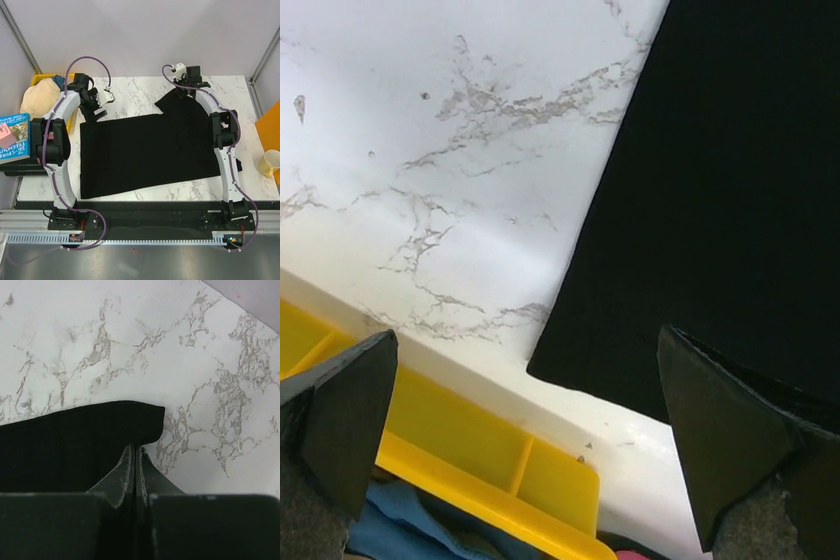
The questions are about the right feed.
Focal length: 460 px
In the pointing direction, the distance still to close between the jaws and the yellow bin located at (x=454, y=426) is 15mm.
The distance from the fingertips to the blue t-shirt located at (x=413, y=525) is 132mm.
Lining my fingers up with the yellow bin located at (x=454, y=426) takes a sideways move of 39mm to the left.
